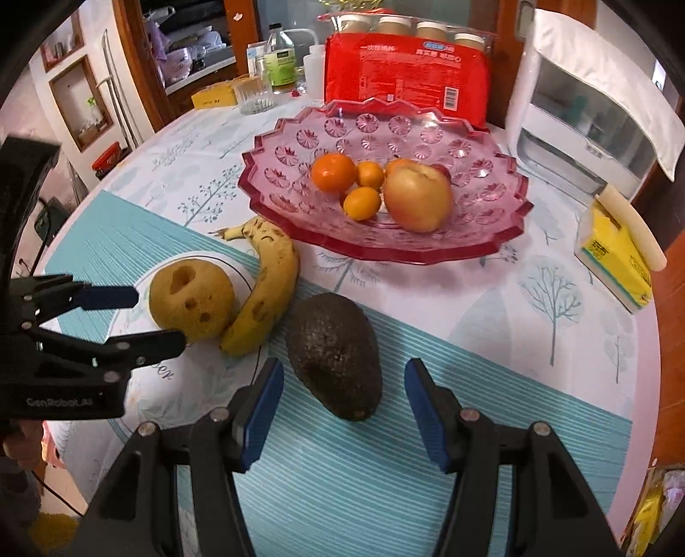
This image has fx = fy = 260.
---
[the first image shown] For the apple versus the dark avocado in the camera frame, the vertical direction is up.
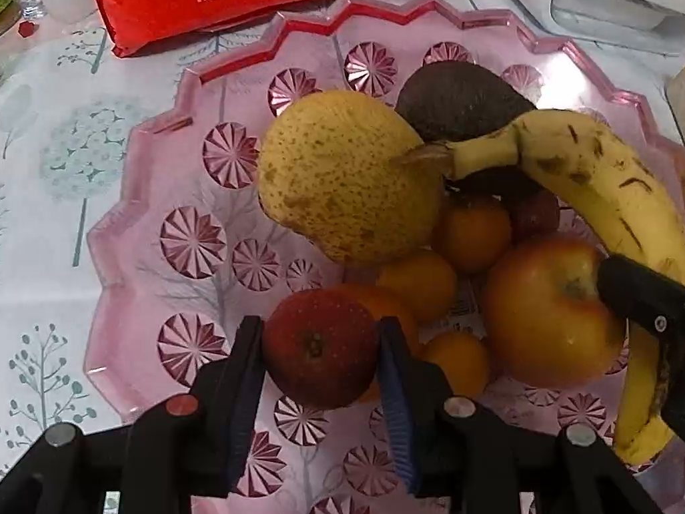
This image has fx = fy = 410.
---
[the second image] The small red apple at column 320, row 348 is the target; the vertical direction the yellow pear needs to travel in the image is down.
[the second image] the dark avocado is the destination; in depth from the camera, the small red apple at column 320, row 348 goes farther
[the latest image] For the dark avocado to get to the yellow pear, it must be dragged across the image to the left.
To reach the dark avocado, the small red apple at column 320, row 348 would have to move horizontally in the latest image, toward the right.
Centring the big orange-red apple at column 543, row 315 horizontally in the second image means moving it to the left.
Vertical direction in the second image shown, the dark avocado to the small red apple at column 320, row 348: down.
